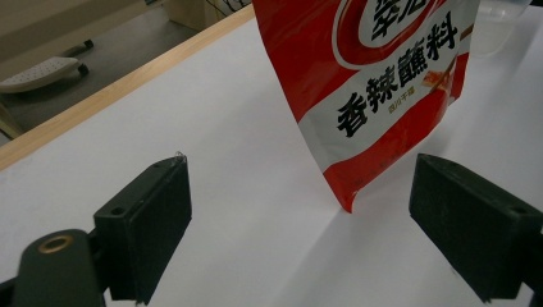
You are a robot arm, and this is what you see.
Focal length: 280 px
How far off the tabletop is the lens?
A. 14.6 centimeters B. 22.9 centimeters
B.
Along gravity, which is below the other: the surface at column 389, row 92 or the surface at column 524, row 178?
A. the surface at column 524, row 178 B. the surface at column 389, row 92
A.
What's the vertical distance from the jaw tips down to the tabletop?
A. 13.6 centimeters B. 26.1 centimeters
A.
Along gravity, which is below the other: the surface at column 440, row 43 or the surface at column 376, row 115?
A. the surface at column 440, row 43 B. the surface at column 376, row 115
B.
